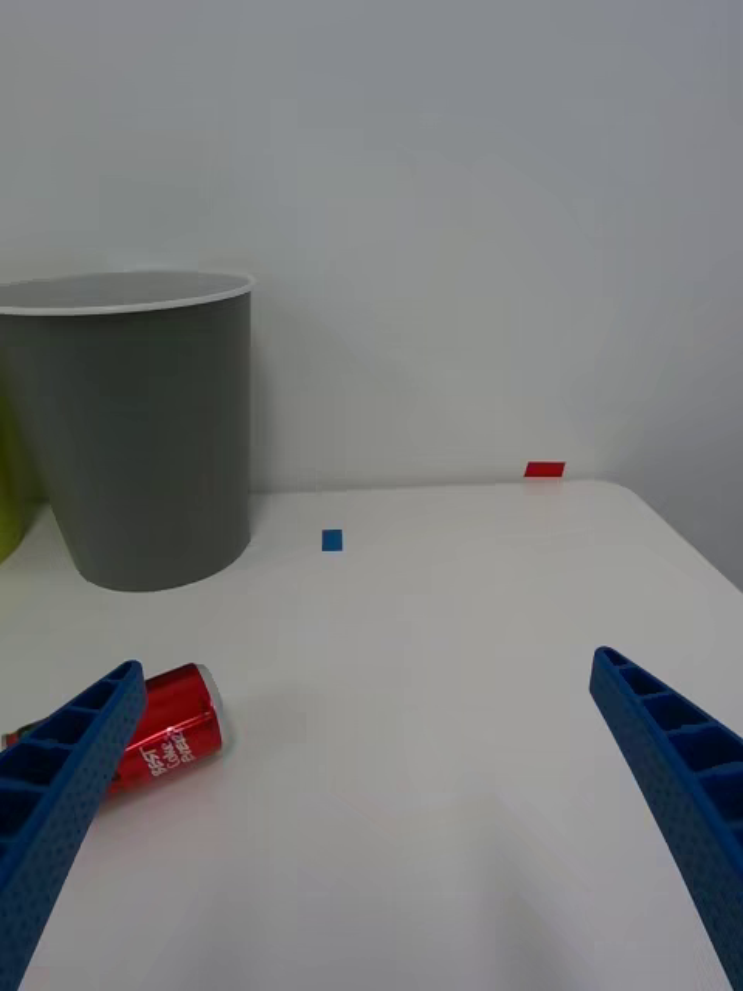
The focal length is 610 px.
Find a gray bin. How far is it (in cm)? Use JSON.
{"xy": [135, 418], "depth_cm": 41.8}
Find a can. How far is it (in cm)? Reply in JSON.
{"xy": [181, 717], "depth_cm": 32.5}
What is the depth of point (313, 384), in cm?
61.7
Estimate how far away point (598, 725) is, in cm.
37.2
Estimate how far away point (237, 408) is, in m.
0.481
